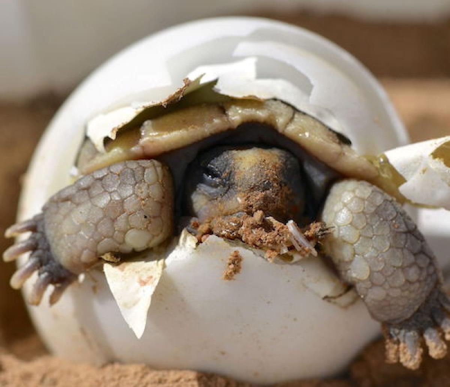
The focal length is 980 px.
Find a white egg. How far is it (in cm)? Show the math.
Position in the image: (192, 282)
Edges: (195, 368), (246, 17)
Span in pixels = sqrt((246 - 195)**2 + (368 - 17)**2) = 355 px
Real span ~ 3.9 cm
Depth = focal length * real span / span in pixels = 980 * 3.9 / 355 = 10.8 cm
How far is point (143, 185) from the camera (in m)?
0.10
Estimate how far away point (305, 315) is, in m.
0.10
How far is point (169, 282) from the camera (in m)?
0.10
